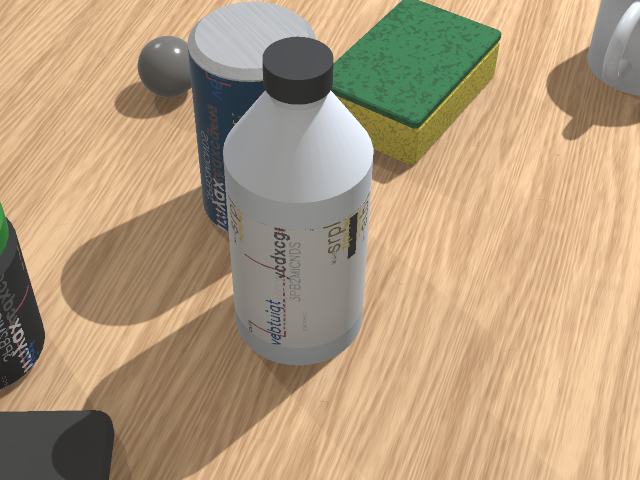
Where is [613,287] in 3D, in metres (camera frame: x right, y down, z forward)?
(0.164, 0.026, 0.573)

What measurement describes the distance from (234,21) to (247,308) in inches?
5.86

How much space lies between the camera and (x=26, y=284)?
500mm

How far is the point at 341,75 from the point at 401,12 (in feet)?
0.263

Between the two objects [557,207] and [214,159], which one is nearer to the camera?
[214,159]

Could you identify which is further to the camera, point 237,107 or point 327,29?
point 327,29

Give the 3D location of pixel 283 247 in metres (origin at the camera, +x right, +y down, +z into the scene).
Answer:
(-0.017, 0.003, 0.468)

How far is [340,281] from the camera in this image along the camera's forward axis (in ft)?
1.625

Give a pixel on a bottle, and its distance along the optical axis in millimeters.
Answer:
[298,210], 450 millimeters

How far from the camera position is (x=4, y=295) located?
1.571 ft

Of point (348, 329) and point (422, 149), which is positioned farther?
point (422, 149)

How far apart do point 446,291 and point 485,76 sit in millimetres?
183

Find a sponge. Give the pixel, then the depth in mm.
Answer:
(414, 76), 641 mm

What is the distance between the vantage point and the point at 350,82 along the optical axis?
636 mm

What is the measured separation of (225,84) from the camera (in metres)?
0.511

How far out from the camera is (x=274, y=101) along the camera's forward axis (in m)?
0.439

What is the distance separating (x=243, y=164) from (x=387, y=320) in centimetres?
14.6

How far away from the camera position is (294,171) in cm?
44.3

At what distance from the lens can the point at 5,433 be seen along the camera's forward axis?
1.606 feet
